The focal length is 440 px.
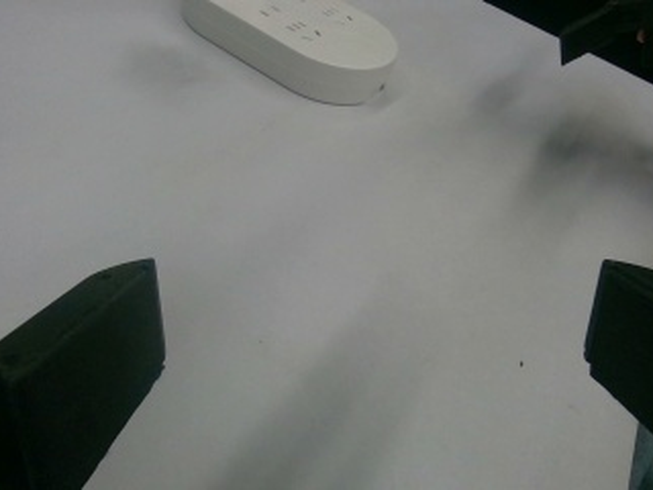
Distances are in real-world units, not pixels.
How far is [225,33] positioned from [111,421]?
0.307 metres

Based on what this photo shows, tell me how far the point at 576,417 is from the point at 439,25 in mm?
387

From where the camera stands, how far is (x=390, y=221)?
0.859ft

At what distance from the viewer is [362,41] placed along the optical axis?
0.322 m

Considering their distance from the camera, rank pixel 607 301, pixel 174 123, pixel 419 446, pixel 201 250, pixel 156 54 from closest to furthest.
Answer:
1. pixel 607 301
2. pixel 419 446
3. pixel 201 250
4. pixel 174 123
5. pixel 156 54

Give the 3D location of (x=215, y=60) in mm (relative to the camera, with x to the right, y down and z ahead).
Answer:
(-80, -133, 318)

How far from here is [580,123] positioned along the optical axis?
1.278 feet

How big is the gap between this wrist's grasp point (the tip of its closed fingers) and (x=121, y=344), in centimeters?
6.1

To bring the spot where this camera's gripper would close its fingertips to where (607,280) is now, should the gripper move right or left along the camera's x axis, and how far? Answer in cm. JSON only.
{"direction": "right", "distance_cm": 4.1}

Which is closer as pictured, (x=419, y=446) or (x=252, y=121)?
(x=419, y=446)

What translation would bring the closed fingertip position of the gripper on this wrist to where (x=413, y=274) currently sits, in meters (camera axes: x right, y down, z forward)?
(0.036, 0.009, 0.128)

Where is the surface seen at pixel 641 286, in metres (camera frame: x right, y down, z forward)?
(0.054, 0.007, 0.075)

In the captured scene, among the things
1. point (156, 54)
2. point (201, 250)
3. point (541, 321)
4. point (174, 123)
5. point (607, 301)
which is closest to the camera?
point (607, 301)

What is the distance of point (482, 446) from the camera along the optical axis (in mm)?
191

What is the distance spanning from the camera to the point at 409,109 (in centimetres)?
33.8

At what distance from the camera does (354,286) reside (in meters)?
0.227

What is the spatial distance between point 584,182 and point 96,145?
336 mm

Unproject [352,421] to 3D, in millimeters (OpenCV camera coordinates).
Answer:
(11, 74, 185)

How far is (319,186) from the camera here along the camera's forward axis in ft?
0.870

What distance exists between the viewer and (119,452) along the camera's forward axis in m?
0.160

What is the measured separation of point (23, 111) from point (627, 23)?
381mm

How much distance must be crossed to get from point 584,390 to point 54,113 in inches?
12.72

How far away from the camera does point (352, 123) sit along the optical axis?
311 mm

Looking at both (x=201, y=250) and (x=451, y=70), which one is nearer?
(x=201, y=250)

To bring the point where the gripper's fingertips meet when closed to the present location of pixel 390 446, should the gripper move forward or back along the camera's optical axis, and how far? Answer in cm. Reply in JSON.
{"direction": "forward", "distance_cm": 6.9}

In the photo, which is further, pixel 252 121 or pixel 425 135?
pixel 425 135

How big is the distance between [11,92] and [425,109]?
27.3 centimetres
